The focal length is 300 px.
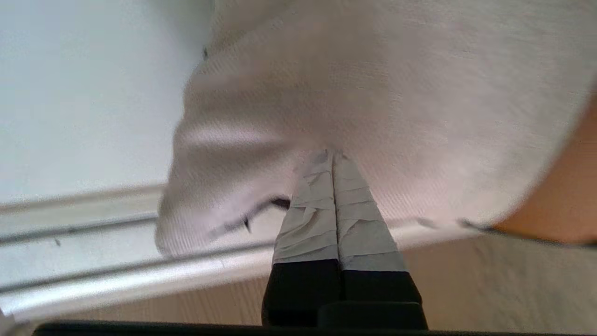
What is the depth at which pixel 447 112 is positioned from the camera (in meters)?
0.148

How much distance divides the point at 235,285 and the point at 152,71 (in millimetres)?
243

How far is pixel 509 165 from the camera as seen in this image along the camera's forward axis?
17.0cm

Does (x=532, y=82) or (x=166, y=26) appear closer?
(x=532, y=82)

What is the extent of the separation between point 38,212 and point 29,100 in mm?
88

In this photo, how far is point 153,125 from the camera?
0.821 feet

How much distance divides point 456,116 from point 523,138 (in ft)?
0.156

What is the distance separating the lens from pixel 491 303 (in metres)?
0.424

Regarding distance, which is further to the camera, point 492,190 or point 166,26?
point 166,26

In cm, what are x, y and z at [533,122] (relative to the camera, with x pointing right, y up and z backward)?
(12.6, 2.6, -16.2)

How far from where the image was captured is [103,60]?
0.236m

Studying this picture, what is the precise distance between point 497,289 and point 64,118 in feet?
1.773

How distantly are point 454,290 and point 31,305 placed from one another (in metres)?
0.467

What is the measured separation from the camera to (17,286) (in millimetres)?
249

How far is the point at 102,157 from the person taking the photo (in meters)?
0.246

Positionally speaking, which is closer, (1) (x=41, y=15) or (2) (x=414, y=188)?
(2) (x=414, y=188)

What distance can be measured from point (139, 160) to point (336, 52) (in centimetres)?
19.6

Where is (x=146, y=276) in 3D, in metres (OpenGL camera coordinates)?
(-0.139, -0.096, -0.274)

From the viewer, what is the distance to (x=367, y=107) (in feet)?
0.455

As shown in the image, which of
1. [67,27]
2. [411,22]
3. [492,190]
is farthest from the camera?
[67,27]

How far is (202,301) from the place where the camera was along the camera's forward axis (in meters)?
0.344

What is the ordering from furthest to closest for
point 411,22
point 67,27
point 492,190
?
point 67,27 > point 492,190 > point 411,22

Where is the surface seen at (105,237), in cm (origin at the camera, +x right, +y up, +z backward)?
(-16.6, -5.7, -25.7)
